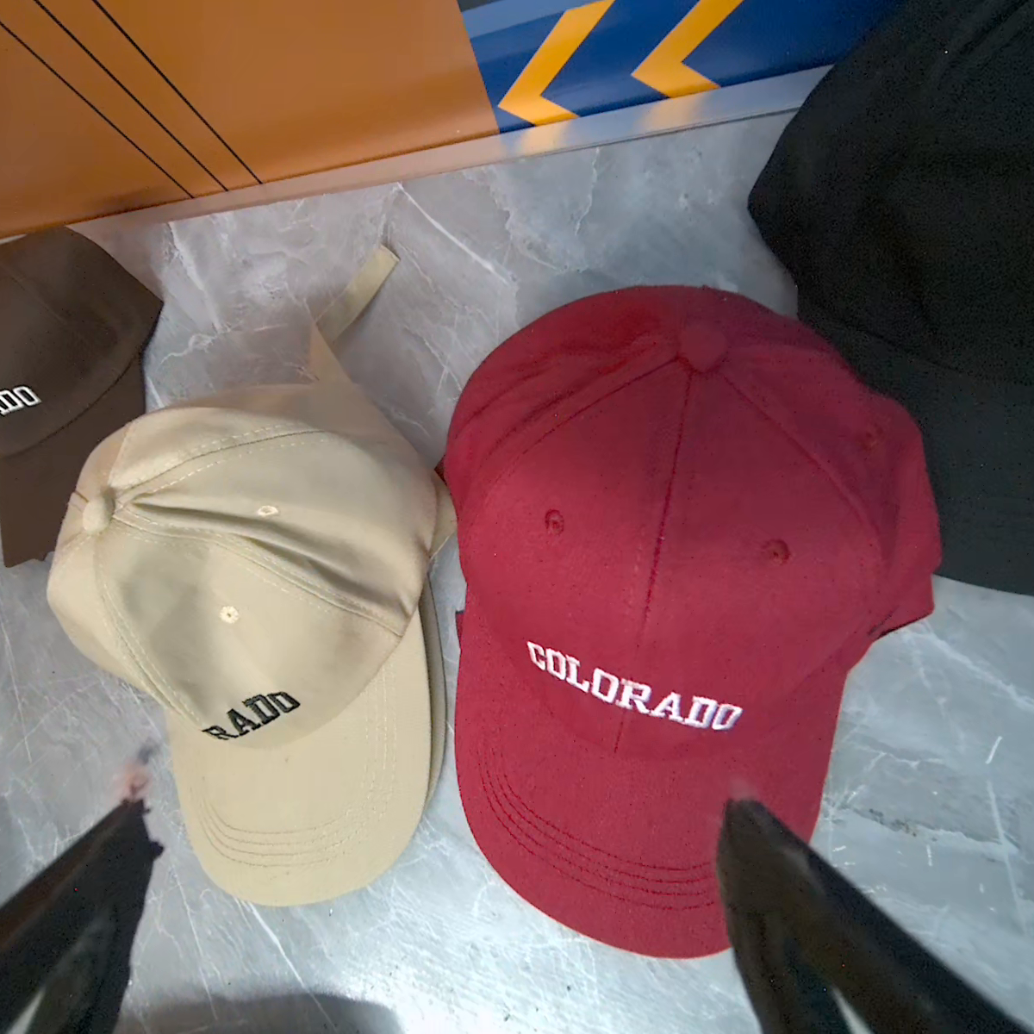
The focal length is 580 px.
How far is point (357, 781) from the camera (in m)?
0.31
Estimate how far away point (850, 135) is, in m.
0.23
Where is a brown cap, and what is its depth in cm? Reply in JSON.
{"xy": [41, 325], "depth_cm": 40.1}
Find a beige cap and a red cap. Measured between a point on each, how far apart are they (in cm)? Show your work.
Beige cap: pixel (259, 514), depth: about 25.6 cm
Red cap: pixel (690, 486), depth: about 18.4 cm
Difference across the image: about 15.9 cm
Depth difference = 25.6 - 18.4 = 7.2 cm
Total distance = sqrt(difference across the image^2 + depth difference^2) = sqrt(15.9^2 + 7.2^2) = 17.5 cm
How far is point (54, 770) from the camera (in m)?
0.42
